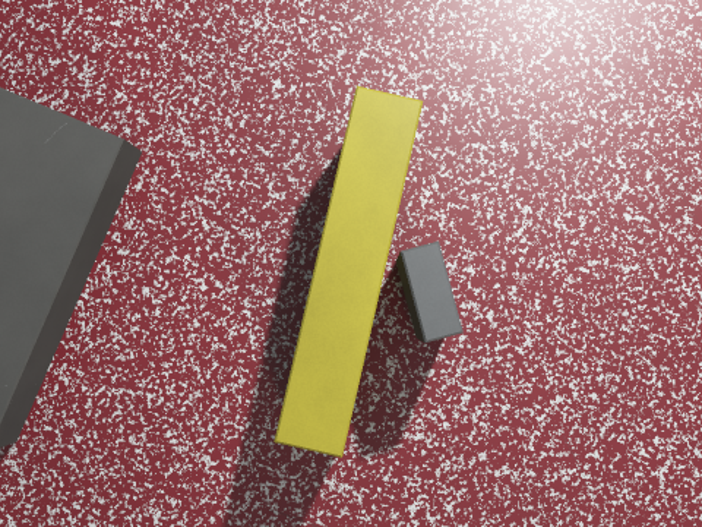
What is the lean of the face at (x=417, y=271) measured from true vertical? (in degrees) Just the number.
89
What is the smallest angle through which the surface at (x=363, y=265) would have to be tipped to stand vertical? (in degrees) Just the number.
90
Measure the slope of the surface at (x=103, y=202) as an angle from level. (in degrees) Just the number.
89
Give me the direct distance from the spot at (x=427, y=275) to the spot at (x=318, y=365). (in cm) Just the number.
5.2
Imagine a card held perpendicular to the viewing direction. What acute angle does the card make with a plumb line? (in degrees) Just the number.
87
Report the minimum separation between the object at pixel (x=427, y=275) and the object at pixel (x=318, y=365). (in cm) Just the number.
0.4
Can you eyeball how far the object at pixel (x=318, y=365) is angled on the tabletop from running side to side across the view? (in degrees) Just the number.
77
